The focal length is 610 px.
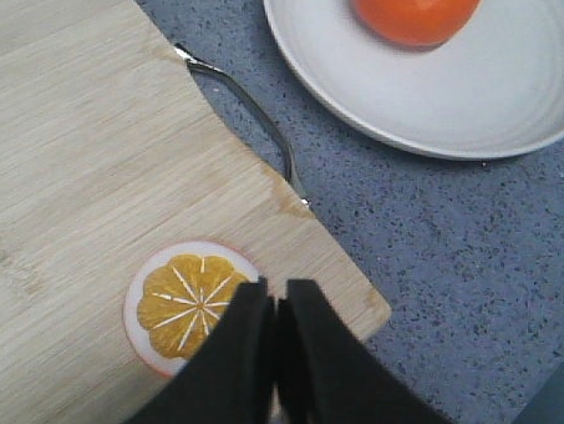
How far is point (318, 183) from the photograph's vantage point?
30.4cm

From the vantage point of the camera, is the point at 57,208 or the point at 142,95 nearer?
the point at 57,208

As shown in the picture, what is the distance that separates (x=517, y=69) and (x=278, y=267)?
0.199m

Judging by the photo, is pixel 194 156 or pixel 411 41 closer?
pixel 194 156

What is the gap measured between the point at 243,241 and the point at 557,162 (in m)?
0.183

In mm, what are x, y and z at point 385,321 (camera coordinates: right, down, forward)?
(47, 49, 279)

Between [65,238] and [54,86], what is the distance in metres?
0.077

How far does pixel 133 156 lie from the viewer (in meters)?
0.276

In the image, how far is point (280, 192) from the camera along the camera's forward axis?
0.917 ft

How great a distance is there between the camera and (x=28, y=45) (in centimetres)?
29.1

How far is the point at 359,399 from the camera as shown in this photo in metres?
0.079

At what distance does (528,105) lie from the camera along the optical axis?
34.1 cm

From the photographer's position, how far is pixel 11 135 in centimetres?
27.0

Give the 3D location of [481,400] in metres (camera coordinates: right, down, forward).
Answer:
(0.086, 0.081, 0.272)

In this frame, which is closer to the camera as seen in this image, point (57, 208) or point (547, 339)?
point (57, 208)

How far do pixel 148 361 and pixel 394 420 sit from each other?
0.590 feet

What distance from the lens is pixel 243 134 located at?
0.306 m

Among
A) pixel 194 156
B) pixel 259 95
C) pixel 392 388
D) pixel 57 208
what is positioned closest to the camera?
pixel 392 388

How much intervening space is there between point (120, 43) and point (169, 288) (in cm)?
13.1

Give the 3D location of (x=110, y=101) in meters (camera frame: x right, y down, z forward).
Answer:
(-0.081, -0.052, 0.285)

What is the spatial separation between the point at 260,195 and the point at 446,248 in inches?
3.77

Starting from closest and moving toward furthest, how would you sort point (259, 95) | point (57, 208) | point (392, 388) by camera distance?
point (392, 388) → point (57, 208) → point (259, 95)

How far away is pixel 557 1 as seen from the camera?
369 mm
